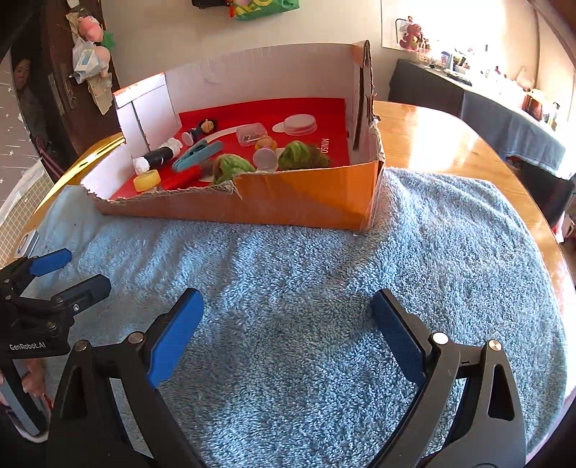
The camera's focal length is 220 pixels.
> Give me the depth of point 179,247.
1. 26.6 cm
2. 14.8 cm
2. 14.8 cm
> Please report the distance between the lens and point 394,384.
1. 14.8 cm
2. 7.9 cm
2. 7.9 cm
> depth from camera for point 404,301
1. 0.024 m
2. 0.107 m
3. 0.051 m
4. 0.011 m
2. 0.107 m
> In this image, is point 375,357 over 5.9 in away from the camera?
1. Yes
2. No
2. No
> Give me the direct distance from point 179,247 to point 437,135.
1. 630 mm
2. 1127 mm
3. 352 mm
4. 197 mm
3. 352 mm
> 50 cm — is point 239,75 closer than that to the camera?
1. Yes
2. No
1. Yes
